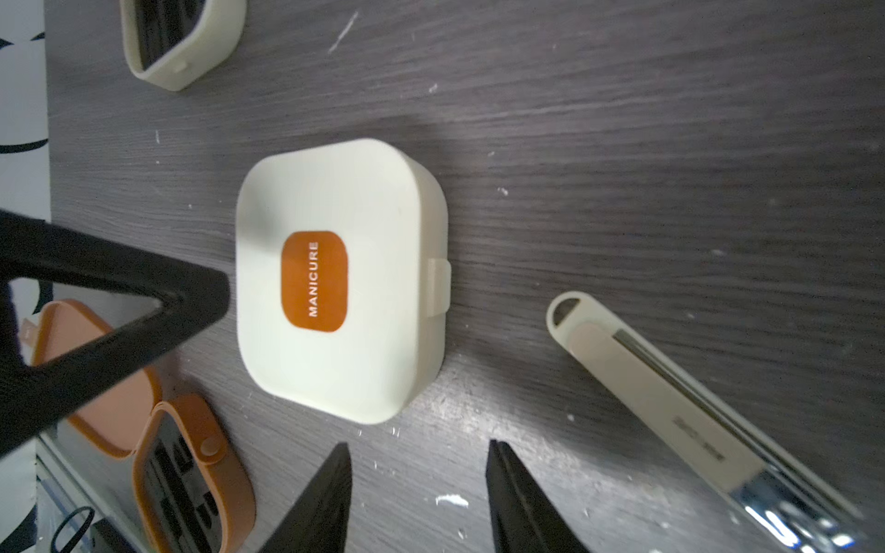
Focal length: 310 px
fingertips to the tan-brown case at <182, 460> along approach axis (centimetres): 7.8
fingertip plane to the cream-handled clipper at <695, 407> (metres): 0.005
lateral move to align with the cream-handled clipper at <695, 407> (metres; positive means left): -0.079
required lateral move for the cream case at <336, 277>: left
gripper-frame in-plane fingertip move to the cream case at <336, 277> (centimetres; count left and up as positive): 3.8, 3.5
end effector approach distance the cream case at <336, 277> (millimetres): 44
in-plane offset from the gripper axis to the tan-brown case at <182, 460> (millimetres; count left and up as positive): 178, -118
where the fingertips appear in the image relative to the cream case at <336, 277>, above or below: below
